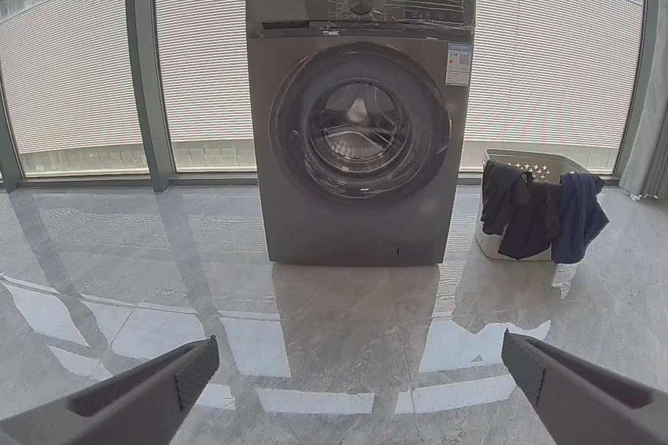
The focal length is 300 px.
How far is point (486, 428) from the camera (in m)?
0.507
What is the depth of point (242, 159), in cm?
167.4
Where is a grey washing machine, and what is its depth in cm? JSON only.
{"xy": [360, 76], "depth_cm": 74.4}
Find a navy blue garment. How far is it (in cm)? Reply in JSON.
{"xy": [582, 216], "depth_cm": 85.2}
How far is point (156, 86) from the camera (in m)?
1.431
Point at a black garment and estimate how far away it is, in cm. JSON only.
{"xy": [535, 223], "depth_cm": 90.8}
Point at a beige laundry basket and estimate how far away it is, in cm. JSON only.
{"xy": [547, 166], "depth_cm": 111.1}
